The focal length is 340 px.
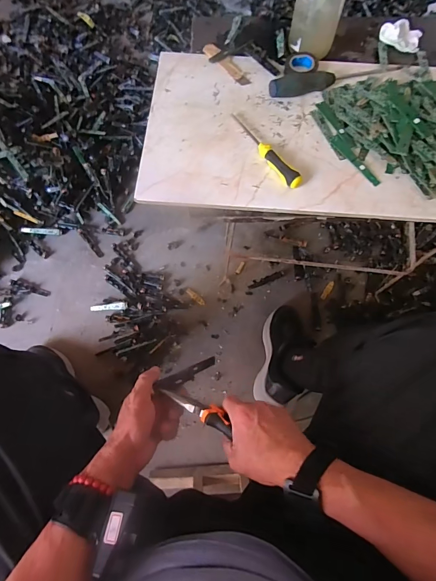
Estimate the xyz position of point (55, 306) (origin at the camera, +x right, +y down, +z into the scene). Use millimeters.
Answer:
(-408, 41, 854)

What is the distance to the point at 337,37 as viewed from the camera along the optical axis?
1.911 ft

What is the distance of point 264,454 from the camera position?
0.349m

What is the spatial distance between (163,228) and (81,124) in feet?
1.240

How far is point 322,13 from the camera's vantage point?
0.504 meters

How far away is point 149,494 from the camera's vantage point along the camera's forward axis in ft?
1.392

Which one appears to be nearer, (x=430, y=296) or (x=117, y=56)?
(x=430, y=296)

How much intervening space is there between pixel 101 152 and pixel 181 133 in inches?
20.57

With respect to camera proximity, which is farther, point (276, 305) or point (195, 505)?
point (276, 305)

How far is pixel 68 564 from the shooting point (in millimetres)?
301

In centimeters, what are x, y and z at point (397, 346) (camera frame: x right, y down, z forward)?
(21.1, 6.6, 39.9)

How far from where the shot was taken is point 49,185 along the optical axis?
2.938 ft

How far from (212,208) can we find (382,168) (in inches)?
9.89

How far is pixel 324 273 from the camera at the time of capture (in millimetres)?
896

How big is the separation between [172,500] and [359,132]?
1.854 feet

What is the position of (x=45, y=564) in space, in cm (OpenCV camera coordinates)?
(-15.0, 23.9, 29.5)

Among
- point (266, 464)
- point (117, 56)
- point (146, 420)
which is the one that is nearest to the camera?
point (266, 464)

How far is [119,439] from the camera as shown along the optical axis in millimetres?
370

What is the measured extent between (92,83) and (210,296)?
0.756 meters

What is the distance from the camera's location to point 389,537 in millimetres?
277

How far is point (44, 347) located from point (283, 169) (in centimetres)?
66.9

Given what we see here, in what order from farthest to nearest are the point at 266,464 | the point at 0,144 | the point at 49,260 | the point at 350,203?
1. the point at 49,260
2. the point at 0,144
3. the point at 350,203
4. the point at 266,464

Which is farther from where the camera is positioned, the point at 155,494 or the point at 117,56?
the point at 117,56
